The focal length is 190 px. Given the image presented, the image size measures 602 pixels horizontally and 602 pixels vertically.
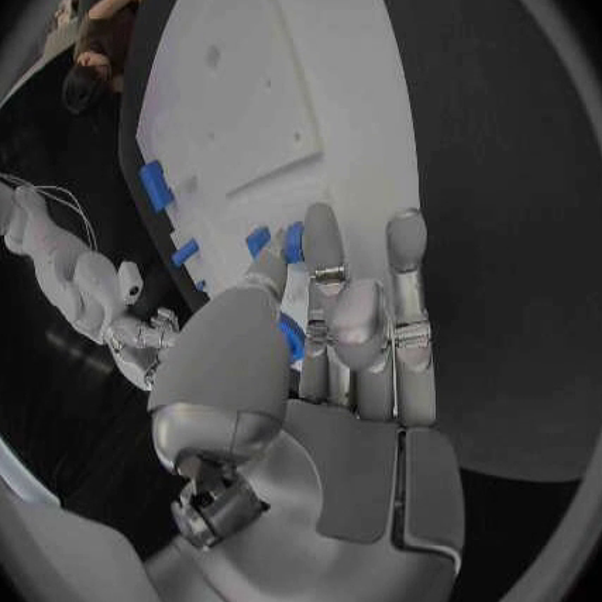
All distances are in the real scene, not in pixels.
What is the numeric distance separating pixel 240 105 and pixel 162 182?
0.570 ft

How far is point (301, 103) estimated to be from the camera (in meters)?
0.09

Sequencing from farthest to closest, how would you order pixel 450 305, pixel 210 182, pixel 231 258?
pixel 231 258 → pixel 210 182 → pixel 450 305

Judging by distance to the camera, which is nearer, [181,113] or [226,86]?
[226,86]

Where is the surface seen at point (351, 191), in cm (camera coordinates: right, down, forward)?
(3.5, -5.9, 11.9)

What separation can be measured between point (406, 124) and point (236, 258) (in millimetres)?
205

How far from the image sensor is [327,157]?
0.11 m

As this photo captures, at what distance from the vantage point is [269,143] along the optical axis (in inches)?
4.63

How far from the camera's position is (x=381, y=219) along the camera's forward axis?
120 mm

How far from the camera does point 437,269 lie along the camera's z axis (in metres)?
0.12

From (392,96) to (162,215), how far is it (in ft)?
1.33

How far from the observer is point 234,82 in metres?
0.10

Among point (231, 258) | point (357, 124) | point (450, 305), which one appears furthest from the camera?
point (231, 258)

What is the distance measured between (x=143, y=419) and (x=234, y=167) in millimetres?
1317

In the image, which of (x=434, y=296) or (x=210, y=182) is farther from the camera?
(x=210, y=182)

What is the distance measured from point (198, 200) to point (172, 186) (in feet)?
0.20

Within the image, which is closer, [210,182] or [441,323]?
[441,323]

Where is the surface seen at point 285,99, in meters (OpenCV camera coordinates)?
(-0.009, -0.101, 0.094)

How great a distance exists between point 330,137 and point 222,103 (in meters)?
0.09

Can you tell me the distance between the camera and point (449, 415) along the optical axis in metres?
0.18

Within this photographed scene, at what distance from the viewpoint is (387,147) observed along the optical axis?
93 millimetres

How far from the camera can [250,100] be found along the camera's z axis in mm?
104

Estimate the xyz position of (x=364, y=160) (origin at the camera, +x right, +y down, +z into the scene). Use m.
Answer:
(0.040, -0.070, 0.104)
